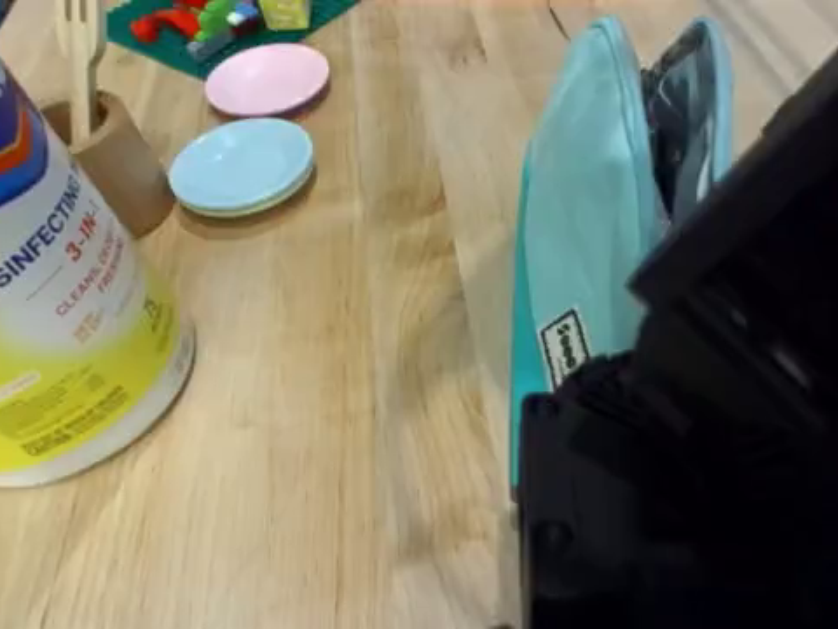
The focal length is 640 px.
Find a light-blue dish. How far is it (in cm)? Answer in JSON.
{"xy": [245, 163], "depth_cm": 36.1}
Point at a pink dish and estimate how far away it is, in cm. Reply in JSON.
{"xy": [267, 79], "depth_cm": 42.0}
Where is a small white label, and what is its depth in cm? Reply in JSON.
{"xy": [563, 339], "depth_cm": 20.0}
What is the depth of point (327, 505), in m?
0.248
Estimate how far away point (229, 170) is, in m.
0.357
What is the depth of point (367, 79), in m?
0.426
